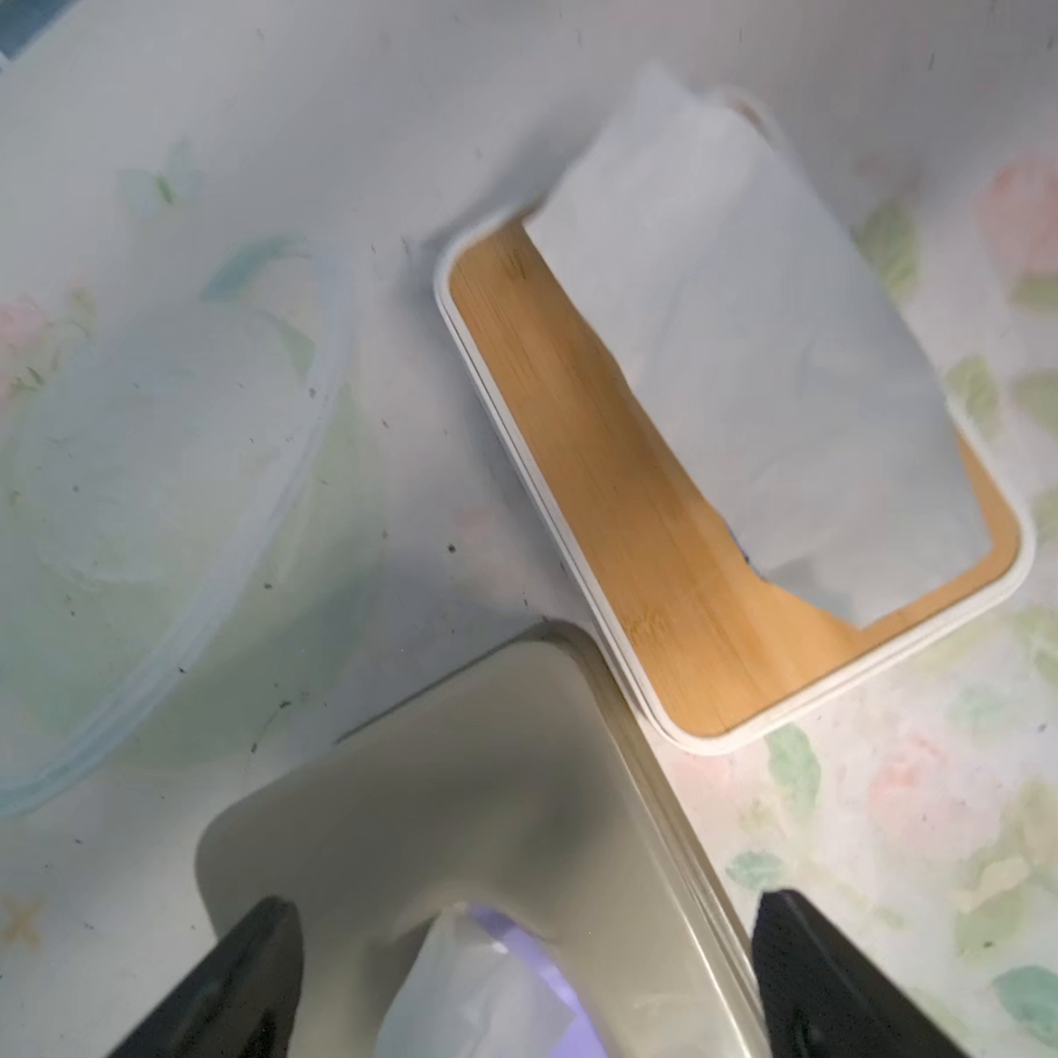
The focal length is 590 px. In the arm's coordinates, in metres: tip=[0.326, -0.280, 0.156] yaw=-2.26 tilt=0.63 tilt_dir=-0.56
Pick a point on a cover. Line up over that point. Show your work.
Cover: pixel (434, 778)
Where the gripper would land: (544, 833)
Error right in the image: about -0.026 m
Error up in the image: about 0.011 m
Image right, in the arm's axes = (cos(yaw), sin(yaw)) = (cos(-2.26), sin(-2.26)) = (-0.636, -0.772)
Image up, in the arm's axes = (-sin(yaw), cos(yaw)) = (0.772, -0.636)
Move = error right * image right + error up * image up = -0.026 * (-0.636, -0.772) + 0.011 * (0.772, -0.636) = (0.025, 0.013) m
New position = tip + move = (0.326, -0.280) + (0.025, 0.013) = (0.351, -0.267) m
Length of the move = sqrt(0.025^2 + 0.013^2) = 0.028 m
Already lined up (within 0.02 m)? 0.028 >= 0.02, so no
